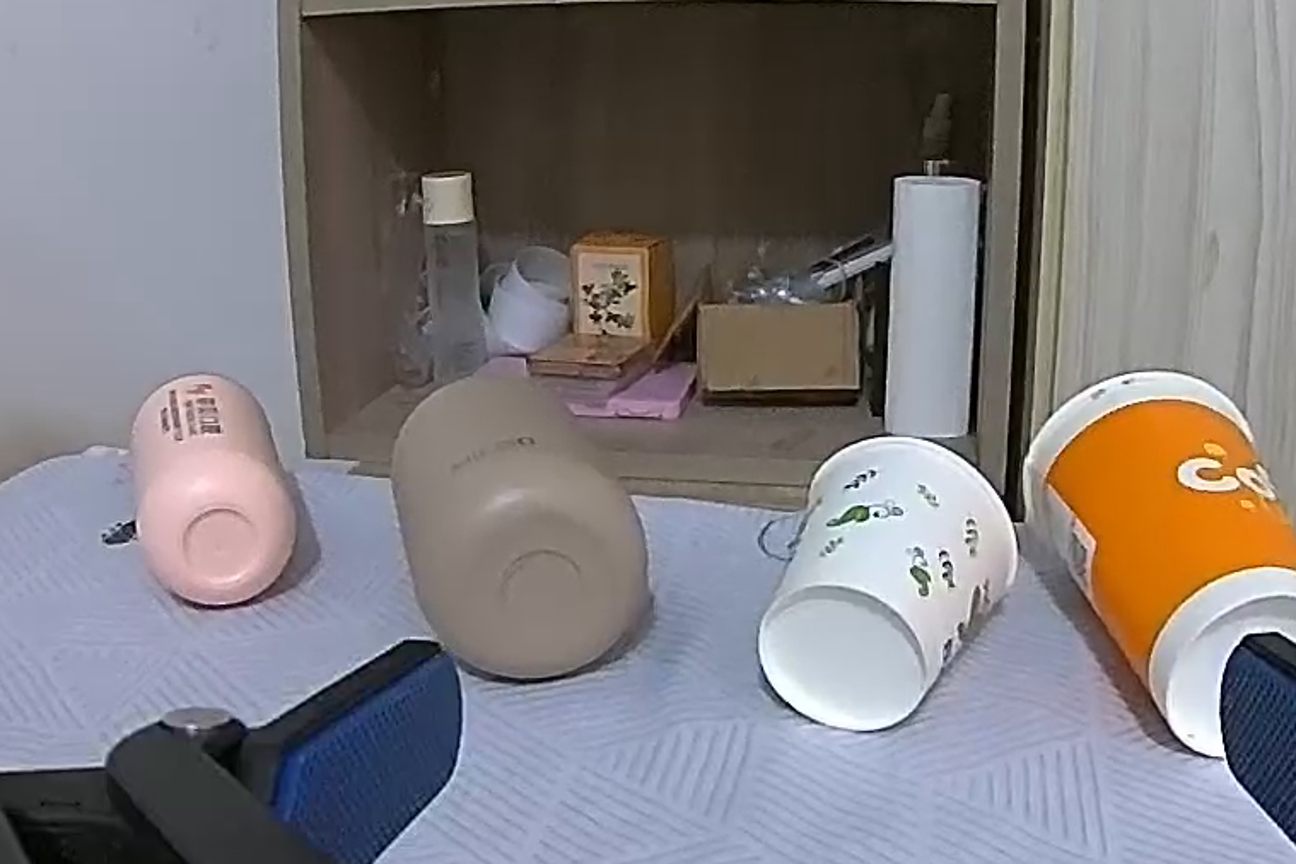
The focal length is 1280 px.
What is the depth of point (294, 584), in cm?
44.2
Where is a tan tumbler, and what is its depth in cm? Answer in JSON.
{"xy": [526, 550], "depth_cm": 37.0}
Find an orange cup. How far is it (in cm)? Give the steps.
Pixel: (1153, 496)
Opposite edges: (1095, 607), (1280, 508)
Apparent size = √((1280 - 1095)² + (607 - 508)²) = 210 px
Actual size ≈ 6.6 cm
Distance = focal length · actual size / apparent size = 1280 · 6.6 / 210 = 40.2 cm
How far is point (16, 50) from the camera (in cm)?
115.1
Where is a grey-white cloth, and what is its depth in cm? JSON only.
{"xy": [641, 827], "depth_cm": 32.1}
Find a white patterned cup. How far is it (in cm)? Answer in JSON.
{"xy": [905, 542], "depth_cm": 37.5}
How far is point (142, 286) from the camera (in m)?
1.213
